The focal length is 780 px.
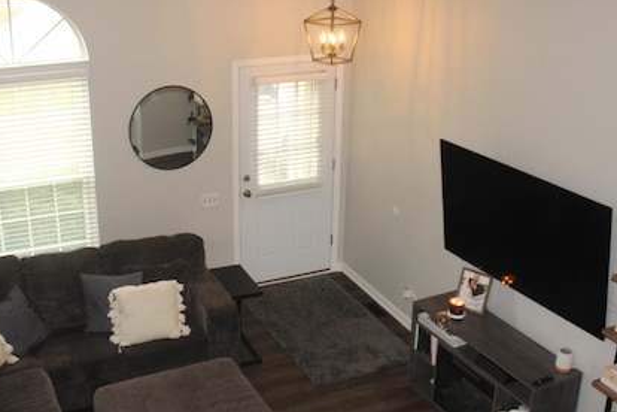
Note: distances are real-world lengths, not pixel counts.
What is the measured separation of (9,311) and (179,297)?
1.20 m

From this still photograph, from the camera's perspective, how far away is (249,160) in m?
6.88

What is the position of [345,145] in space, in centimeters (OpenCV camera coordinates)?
(34, -56, 721)

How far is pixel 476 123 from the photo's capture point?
5473mm

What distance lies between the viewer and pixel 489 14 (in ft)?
17.0

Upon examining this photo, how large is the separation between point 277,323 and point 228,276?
0.67 m

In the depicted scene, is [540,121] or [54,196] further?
[54,196]

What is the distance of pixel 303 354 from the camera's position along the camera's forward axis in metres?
6.18

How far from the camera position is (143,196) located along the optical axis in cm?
651

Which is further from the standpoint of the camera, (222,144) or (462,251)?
(222,144)

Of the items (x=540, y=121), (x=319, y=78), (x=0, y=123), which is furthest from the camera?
(x=319, y=78)

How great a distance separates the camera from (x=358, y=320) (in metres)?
6.70

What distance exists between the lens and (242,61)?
6515 millimetres

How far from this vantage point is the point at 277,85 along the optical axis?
678cm

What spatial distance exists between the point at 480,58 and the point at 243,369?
9.46 ft

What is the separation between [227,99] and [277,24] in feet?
2.52

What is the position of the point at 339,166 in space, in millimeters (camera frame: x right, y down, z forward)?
(283, -371, 7271)

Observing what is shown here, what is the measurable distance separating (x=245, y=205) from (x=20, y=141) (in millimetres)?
2052

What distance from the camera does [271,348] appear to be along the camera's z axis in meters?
6.28

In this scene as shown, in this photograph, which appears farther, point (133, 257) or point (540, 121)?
point (133, 257)

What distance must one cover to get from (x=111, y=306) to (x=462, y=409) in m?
2.57

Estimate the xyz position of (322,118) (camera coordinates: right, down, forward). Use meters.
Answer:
(0.13, -0.80, 7.09)

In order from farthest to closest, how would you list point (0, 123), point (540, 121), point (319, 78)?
point (319, 78), point (0, 123), point (540, 121)
